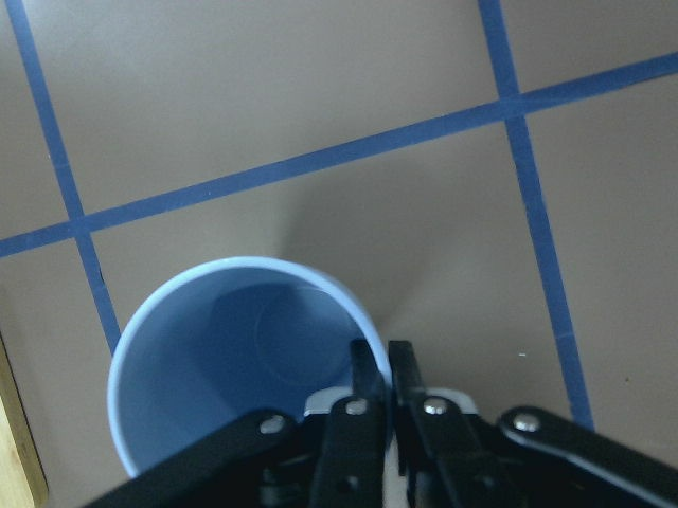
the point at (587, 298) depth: 24.4 centimeters
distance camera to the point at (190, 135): 25.9 centimeters
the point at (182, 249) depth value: 26.8 centimeters
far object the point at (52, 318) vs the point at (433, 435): The point at (52, 318)
